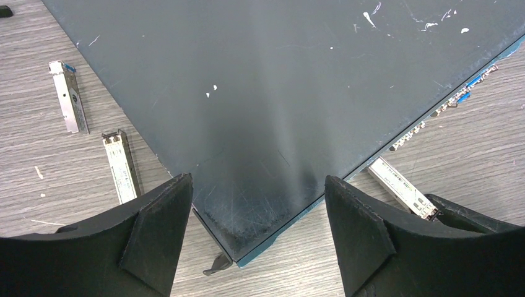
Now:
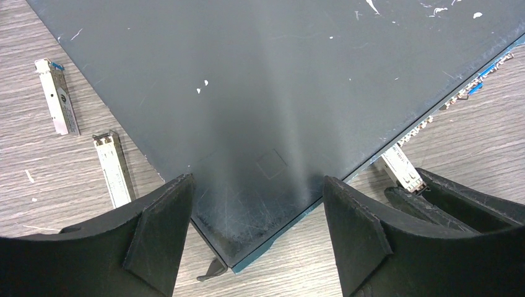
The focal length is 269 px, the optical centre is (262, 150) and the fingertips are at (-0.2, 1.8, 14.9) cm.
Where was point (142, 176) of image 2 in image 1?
[148, 174]
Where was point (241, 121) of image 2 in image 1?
[246, 124]
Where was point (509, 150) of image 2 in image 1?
[494, 154]
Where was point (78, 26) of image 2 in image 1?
[96, 33]
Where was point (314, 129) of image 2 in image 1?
[315, 132]
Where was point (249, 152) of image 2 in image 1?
[254, 153]
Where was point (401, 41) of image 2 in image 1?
[395, 52]
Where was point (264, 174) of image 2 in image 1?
[268, 173]
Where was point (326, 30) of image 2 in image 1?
[327, 41]
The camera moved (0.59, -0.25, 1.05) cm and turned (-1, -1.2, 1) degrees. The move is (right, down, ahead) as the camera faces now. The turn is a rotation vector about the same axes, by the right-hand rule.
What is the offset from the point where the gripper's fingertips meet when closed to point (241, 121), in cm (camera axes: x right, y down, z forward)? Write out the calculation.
In image 1: (246, 124)
Lens distortion: small, but the point shifts too little to triangulate reliably
Depth ≈ 15.5 cm
Right of the camera = (x - centre x) × depth / focal length = (241 - 262) × 15.5 / 269 = -1.2 cm
Down from the camera = (y - centre y) × depth / focal length = (121 - 150) × 15.5 / 269 = -1.7 cm
From the fingertips = (right, down, depth) - fingertips = (-1.2, -1.7, 15.5) - (-0.2, 1.8, 14.9) = (-1.0, -3.5, 0.6) cm
Between the fingers? no
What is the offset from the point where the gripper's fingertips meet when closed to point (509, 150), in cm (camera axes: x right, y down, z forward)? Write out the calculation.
In image 1: (494, 154)
Lens distortion: small
Corrected for the turn = (494, 154) rotated by (1, 1.2, -1) degrees = (504, 145)
Disparity in x = 504 - 509 = -5 px, too small to triangulate
Depth ≈ 20.1 cm
Right of the camera ≈ 18.7 cm
Down from the camera ≈ 0.0 cm
From the fingertips = (right, down, depth) - fingertips = (18.7, 0.0, 20.1) - (-0.2, 1.8, 14.9) = (18.9, -1.8, 5.2) cm
Between the fingers? no
